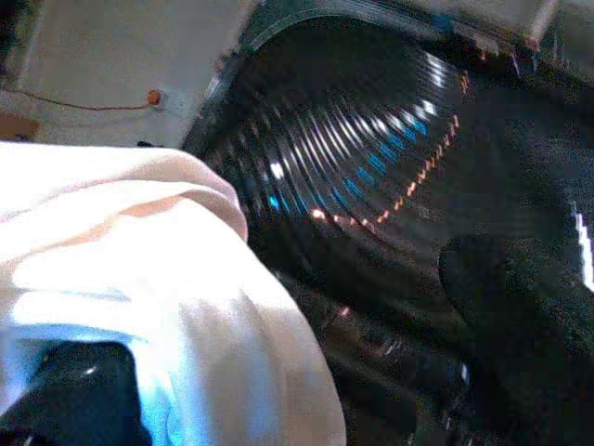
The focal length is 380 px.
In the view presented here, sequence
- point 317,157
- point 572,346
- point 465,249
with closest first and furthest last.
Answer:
point 572,346 < point 465,249 < point 317,157

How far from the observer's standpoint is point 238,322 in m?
0.073

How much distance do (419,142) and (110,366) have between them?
48.8 cm

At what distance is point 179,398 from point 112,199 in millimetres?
40

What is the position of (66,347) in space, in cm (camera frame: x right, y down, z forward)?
(-4.3, 2.4, 7.0)

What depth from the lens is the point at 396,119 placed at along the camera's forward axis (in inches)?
19.51

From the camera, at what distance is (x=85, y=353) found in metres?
0.068

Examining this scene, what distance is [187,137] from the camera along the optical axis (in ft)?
1.208

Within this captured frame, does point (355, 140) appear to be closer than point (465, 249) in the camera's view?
No

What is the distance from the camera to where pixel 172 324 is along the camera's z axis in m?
0.070

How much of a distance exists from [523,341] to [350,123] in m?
0.431

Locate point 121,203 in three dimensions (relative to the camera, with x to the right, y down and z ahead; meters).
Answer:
(-0.035, -0.003, 0.075)

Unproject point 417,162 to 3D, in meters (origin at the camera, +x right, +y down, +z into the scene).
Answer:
(0.157, -0.073, 0.493)

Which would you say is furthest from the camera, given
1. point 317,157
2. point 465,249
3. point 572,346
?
point 317,157

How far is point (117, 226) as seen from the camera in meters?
0.076

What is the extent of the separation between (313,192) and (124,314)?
376 mm

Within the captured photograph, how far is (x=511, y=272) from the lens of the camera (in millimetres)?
72

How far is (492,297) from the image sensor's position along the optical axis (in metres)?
0.076

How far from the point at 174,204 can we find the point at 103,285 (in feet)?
0.085

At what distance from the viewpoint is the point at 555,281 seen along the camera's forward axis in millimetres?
67

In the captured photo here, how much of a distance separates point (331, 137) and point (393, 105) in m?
0.102

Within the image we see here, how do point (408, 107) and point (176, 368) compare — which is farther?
point (408, 107)

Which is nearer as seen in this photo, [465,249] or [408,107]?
[465,249]
